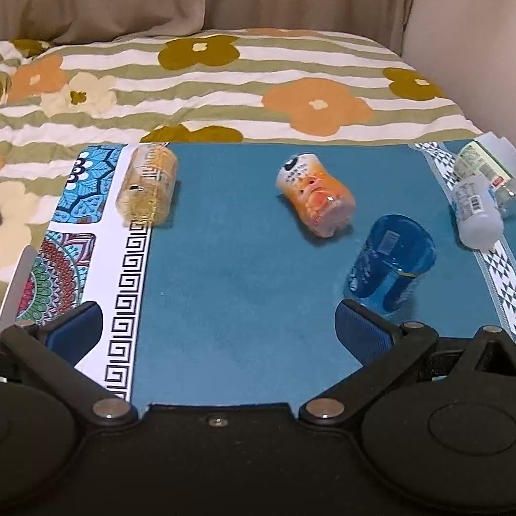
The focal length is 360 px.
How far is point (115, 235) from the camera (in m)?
0.399
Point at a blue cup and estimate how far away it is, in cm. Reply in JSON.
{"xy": [399, 252], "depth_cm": 31.5}
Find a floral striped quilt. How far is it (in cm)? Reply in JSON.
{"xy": [24, 103], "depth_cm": 97.9}
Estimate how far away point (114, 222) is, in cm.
41.1
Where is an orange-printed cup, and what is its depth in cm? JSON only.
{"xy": [321, 199], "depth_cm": 35.3}
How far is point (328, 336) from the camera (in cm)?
31.5
